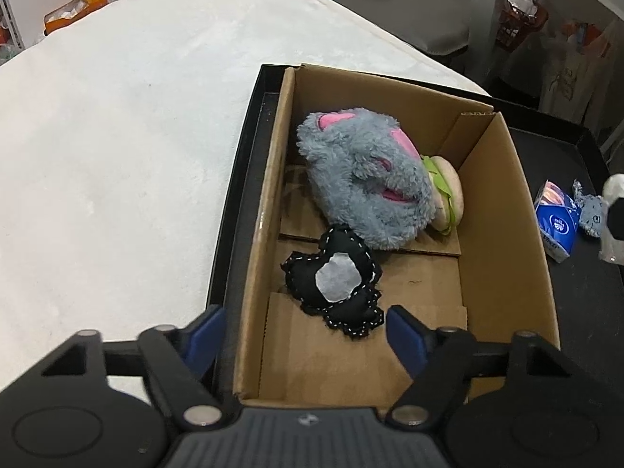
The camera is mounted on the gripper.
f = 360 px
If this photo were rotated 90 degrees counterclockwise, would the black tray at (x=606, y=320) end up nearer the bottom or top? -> Top.
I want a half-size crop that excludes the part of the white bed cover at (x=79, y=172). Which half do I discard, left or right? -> Left.
